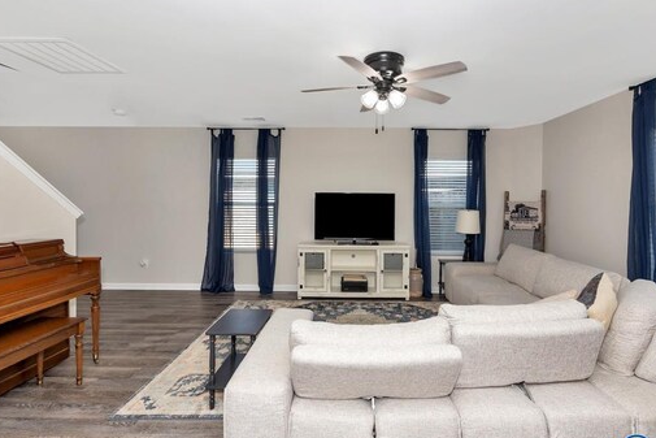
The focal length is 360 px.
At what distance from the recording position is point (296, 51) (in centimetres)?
270

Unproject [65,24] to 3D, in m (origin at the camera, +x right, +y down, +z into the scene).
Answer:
(-1.74, -1.30, 2.36)

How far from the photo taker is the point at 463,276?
15.8 ft

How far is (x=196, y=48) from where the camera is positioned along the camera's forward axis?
2.70 metres

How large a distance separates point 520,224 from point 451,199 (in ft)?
3.52

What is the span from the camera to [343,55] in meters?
2.72

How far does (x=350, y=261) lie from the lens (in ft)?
17.9

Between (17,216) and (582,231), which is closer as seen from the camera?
(17,216)

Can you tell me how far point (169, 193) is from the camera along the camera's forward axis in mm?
5790

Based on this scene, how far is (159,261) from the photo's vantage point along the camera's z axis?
5.83 metres

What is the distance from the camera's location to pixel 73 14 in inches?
88.0

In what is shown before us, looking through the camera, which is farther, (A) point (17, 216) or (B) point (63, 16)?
(A) point (17, 216)

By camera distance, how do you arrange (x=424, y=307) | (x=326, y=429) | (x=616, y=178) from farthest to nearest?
(x=424, y=307) → (x=616, y=178) → (x=326, y=429)

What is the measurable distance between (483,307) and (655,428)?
0.85m

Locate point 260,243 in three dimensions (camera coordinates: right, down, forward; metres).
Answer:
(-1.05, 0.38, 5.62)

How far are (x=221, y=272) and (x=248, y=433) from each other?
4288 millimetres

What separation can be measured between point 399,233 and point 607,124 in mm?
2996

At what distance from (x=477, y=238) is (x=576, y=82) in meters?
2.67

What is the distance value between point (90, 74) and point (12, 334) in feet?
7.52

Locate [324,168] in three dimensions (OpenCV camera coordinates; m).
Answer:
(-0.05, -0.82, 5.68)

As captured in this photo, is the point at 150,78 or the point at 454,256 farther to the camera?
the point at 454,256

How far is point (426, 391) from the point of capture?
5.46ft

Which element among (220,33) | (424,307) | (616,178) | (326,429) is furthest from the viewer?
(424,307)
